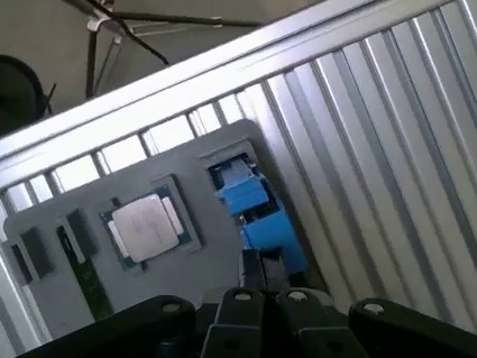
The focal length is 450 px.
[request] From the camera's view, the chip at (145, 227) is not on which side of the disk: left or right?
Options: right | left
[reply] right
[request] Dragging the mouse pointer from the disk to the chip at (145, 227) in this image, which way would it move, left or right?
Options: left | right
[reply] left
